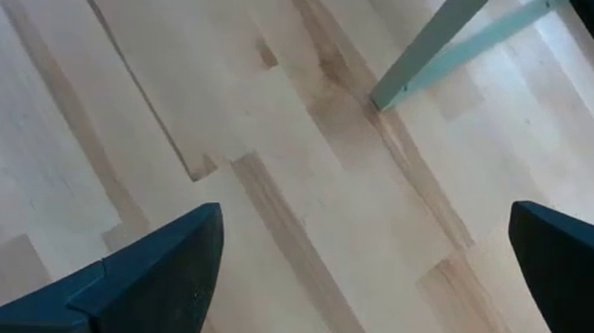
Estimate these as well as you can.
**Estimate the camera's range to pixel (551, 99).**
Close to 33.8 cm.

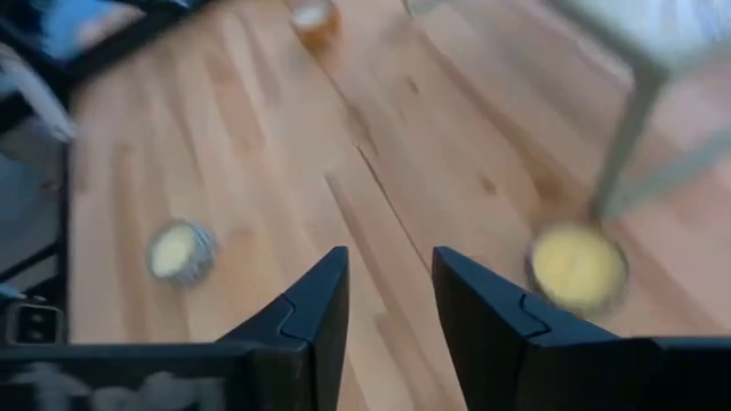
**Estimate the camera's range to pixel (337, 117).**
Close to 40.8 cm.

